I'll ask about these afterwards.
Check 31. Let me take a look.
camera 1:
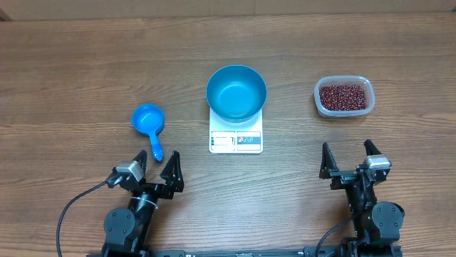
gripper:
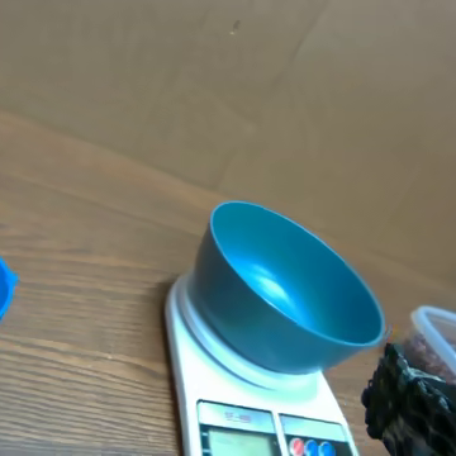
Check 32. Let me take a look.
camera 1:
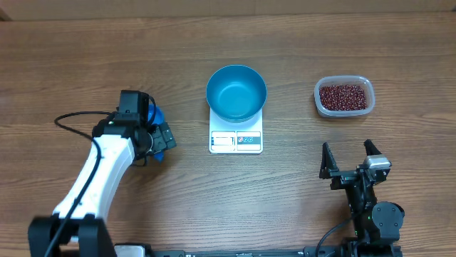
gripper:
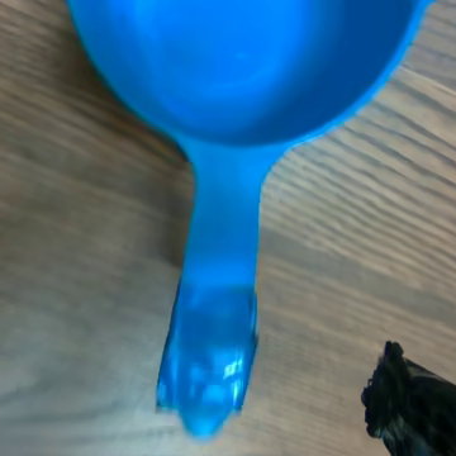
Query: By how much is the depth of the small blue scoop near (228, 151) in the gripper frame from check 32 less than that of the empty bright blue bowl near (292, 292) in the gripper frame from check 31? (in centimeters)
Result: 31.7 centimetres
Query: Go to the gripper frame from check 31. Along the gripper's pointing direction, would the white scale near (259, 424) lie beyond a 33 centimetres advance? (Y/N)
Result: N
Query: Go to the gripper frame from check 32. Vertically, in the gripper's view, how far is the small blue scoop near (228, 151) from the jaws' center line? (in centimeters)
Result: up: 4.4 centimetres
